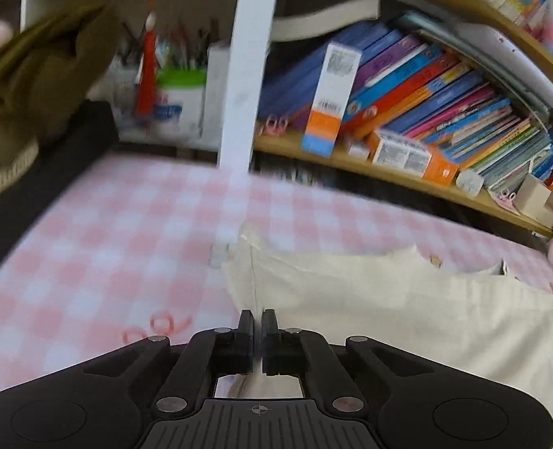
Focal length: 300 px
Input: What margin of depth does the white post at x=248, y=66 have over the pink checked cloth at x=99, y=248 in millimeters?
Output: Approximately 71 millimetres.
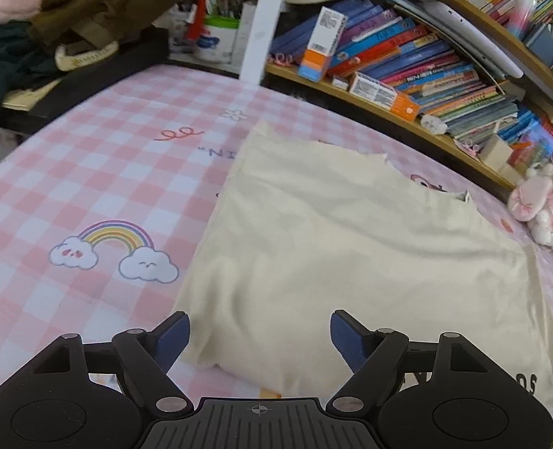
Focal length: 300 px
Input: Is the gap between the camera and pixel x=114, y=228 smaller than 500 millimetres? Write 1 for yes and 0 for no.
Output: 1
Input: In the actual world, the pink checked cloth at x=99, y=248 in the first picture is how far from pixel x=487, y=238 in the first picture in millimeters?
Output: Approximately 533 millimetres.
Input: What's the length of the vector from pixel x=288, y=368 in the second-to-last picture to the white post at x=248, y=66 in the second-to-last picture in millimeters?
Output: Approximately 317 millimetres.
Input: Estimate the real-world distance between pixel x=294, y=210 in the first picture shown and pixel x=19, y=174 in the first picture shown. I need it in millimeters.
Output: Approximately 316 millimetres.
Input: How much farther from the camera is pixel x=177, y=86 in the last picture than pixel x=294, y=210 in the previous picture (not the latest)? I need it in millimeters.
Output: 93 millimetres.
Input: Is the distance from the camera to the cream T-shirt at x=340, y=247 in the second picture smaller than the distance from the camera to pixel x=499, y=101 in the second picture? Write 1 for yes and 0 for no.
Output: 1
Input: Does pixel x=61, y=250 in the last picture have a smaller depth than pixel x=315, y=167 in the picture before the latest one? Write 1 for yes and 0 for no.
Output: 1
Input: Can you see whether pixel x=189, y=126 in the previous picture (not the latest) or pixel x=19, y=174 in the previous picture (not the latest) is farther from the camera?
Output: Pixel x=189, y=126 in the previous picture (not the latest).
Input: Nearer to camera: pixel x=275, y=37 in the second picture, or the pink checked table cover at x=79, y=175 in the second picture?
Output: The pink checked table cover at x=79, y=175 in the second picture.
